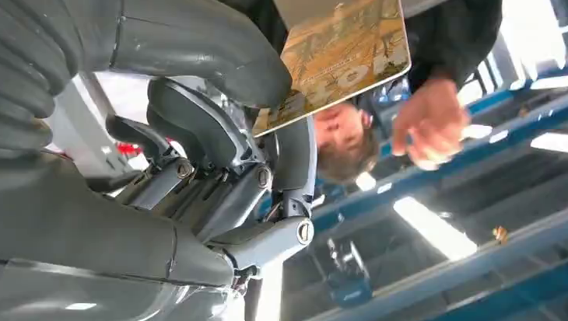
From where the picture was taken, the spot at (563, 271) is about 7 ft away.
The image puts the spot at (490, 97) at a depth of 18 ft.
Looking through the camera, the spot at (508, 301) is about 7 ft away.
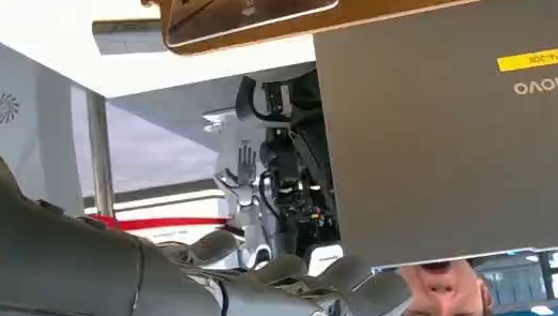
From where the picture was taken, the spot at (27, 76) is about 4 ft away.
The image puts the spot at (115, 88) at a depth of 2 ft.
Looking through the camera, the spot at (316, 149) is about 3 ft away.
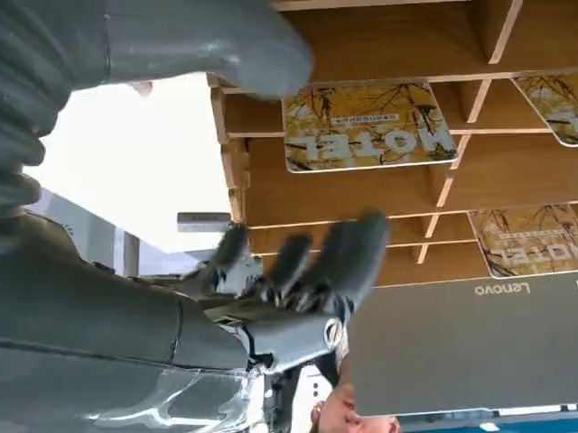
Looking through the camera, the spot at (118, 145) is about 1 ft away.
